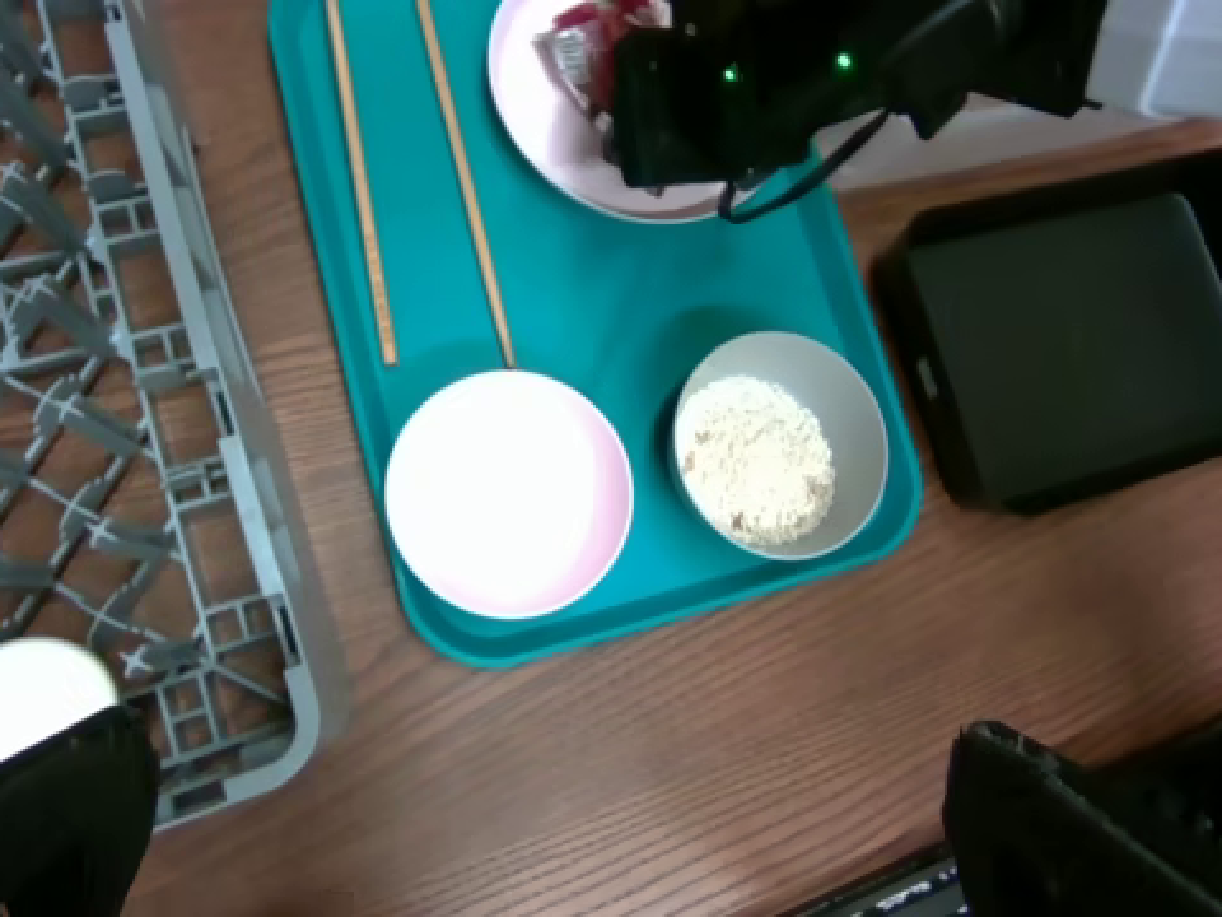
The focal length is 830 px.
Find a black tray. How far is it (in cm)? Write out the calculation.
Pixel: (1103, 332)
Edges: (1059, 184), (1152, 478)
Size in pixels = √((1152 − 1059)² + (478 − 184)²) = 308 px
Actual size ≈ 19.3 cm
Distance = focal length × actual size / size in pixels = 830 × 19.3 / 308 = 52.0 cm
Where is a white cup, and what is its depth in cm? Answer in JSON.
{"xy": [19, 719], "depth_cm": 28.8}
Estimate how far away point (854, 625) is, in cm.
47.2
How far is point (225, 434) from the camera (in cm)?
34.5
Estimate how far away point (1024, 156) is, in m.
0.541
